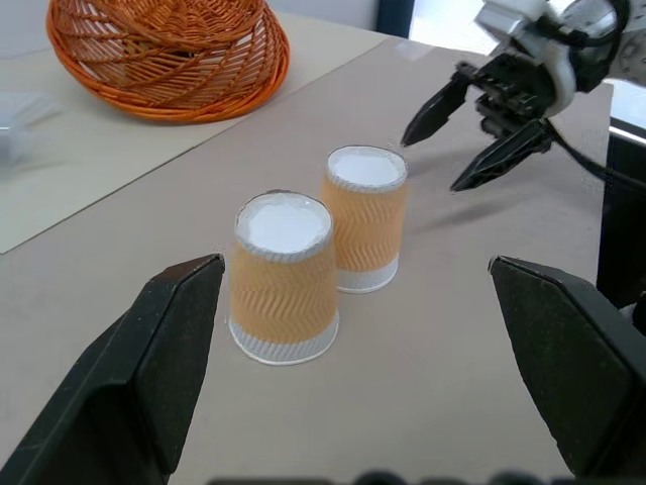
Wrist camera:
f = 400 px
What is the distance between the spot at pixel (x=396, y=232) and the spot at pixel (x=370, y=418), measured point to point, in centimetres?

12 cm

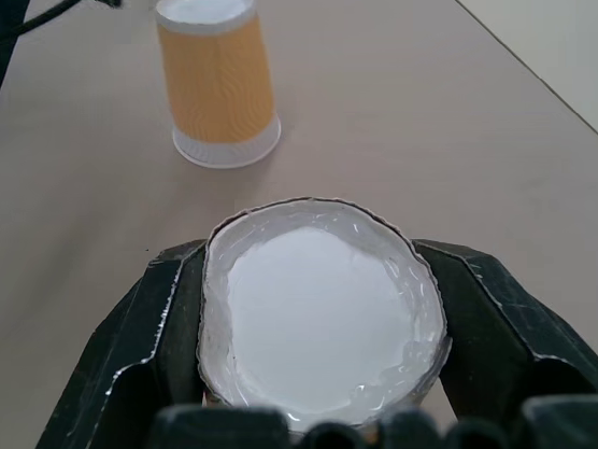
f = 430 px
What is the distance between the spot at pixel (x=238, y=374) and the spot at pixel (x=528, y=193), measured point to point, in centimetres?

22 cm

